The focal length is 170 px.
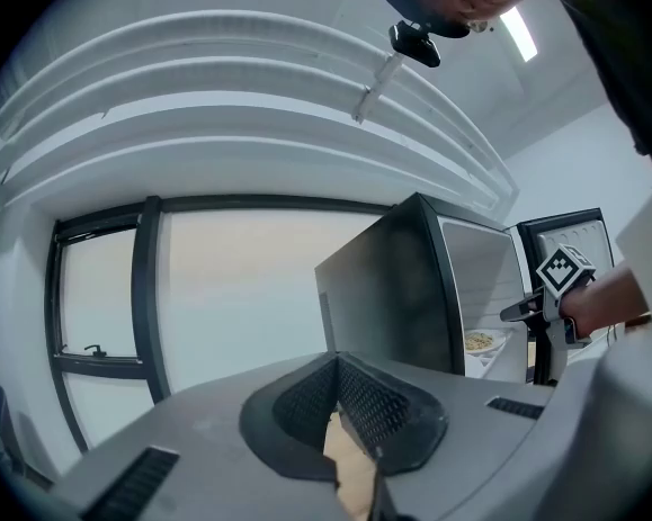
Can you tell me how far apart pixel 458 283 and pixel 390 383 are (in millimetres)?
515

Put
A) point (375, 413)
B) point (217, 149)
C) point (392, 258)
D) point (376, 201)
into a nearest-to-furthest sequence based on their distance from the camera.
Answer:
point (375, 413) → point (392, 258) → point (217, 149) → point (376, 201)

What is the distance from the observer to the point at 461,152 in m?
0.98

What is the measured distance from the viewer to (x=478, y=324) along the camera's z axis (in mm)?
362

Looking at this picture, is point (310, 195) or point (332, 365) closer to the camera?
point (332, 365)

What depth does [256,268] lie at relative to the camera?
867 millimetres

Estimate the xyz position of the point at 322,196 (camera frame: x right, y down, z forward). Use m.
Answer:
(-0.023, -0.419, 1.078)

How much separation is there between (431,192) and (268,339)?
1539mm

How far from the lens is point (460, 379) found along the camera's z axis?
5.5 cm

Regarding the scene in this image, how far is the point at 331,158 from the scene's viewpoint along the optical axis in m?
0.86

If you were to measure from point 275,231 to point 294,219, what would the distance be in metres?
0.14

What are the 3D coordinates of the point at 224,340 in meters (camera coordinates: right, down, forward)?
(-0.496, 0.383, 0.713)

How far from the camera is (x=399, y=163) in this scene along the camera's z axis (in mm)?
1074

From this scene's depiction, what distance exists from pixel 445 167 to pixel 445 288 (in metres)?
1.61

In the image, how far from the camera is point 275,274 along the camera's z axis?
893 millimetres

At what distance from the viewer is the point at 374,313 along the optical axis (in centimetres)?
22.1

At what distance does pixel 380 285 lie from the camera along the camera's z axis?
8.17 inches

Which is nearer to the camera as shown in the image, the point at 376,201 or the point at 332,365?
the point at 332,365

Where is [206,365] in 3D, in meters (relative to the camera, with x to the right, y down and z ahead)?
(-0.584, 0.498, 0.647)

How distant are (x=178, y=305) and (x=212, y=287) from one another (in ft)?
0.66

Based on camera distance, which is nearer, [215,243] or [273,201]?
[215,243]

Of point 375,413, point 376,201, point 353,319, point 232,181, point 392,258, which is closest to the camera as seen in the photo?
point 375,413

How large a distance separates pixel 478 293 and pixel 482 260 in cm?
9.2
